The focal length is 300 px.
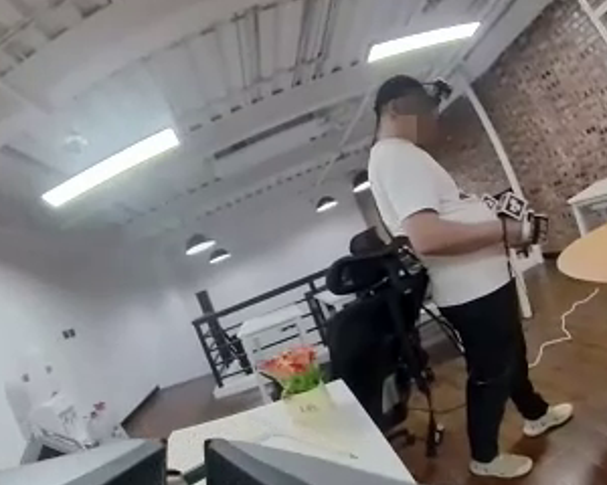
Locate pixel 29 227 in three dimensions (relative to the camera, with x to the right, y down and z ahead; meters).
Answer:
(-2.924, -0.259, 2.444)

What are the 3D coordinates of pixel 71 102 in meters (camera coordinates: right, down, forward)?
(-1.722, -1.208, 1.866)

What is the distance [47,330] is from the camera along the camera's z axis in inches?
85.51

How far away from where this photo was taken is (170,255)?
4513 millimetres

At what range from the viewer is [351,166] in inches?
221.20

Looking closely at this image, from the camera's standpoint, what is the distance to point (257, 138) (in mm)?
3824

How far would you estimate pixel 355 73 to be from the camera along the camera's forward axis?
145.09 inches

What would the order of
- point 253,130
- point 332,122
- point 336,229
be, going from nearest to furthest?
point 253,130, point 332,122, point 336,229

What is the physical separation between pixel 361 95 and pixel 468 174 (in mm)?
1921

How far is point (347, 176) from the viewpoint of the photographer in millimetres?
5551

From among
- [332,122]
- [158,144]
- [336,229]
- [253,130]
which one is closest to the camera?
[158,144]

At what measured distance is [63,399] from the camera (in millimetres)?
1634

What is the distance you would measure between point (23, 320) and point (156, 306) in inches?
97.52

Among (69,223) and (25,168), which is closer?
(25,168)

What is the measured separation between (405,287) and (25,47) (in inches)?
95.20

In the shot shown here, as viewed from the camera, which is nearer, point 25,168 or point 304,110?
point 25,168

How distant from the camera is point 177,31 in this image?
5.053 feet

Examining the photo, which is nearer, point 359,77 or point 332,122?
point 359,77

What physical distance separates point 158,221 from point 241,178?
4.795ft

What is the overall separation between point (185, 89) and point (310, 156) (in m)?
2.701

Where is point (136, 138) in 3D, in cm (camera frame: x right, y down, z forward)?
(-166.5, -115.7, 281.9)

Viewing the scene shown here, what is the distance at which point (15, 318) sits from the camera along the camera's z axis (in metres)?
1.810

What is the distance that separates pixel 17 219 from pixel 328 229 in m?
4.518
